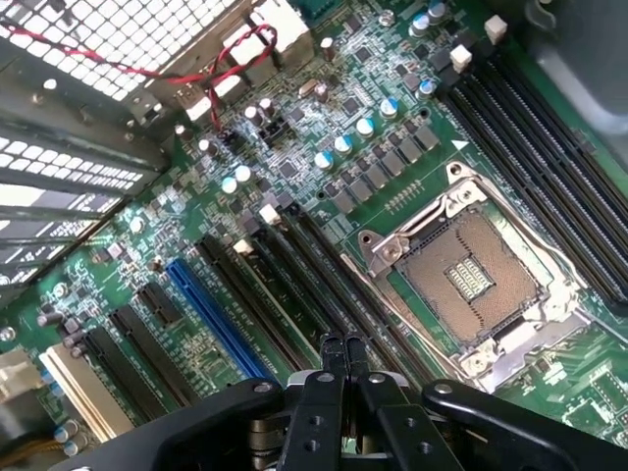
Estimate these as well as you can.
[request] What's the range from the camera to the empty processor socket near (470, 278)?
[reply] around 7.6 inches
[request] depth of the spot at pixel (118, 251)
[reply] around 8.2 inches
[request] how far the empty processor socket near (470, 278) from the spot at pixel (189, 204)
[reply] around 5.9 inches
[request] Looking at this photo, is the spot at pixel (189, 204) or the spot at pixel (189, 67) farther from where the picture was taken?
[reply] the spot at pixel (189, 204)
